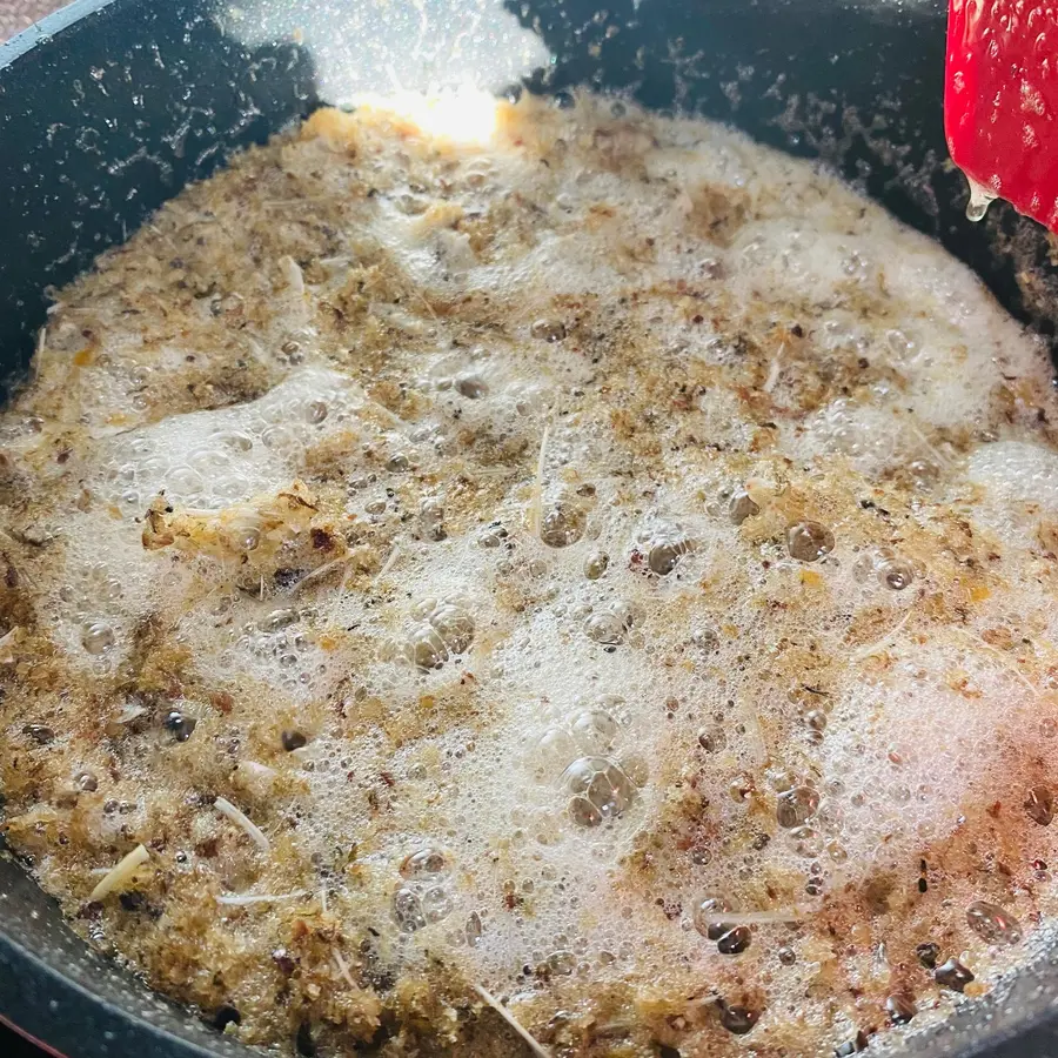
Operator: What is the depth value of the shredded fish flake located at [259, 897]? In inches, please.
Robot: 13.1
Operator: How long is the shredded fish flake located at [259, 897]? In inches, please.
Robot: 0.7
